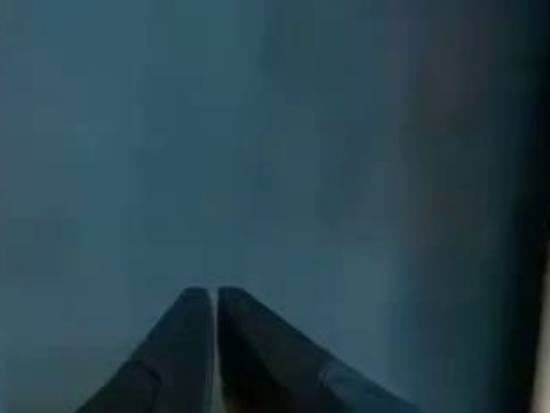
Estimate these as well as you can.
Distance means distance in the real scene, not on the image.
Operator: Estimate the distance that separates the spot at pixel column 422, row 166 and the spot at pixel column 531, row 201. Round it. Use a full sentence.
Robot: From the spot at pixel column 422, row 166 to the spot at pixel column 531, row 201 it is 6 cm.
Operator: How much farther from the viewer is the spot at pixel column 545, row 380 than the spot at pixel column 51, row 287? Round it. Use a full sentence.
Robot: Behind the spot at pixel column 51, row 287, at a greater camera distance, sits the spot at pixel column 545, row 380, by 4 cm.
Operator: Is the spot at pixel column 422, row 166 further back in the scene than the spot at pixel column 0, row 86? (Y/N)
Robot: Y
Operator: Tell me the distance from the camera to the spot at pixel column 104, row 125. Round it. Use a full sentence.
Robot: From the viewpoint of this photo, the spot at pixel column 104, row 125 is 23 cm away.
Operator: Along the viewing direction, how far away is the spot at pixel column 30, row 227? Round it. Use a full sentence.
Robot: The picture puts the spot at pixel column 30, row 227 at a depth of 22 cm.
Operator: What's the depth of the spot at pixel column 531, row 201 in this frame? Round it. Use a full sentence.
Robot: The distance between the lens and the spot at pixel column 531, row 201 is 28 cm.
